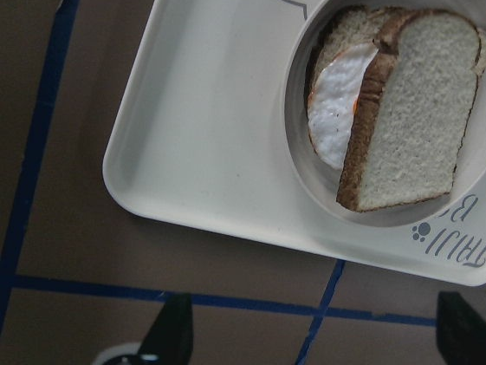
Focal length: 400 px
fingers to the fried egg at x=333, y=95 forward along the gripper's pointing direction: 110 millimeters
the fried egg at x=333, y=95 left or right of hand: right
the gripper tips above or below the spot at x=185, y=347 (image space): above
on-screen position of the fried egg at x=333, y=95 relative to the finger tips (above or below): above
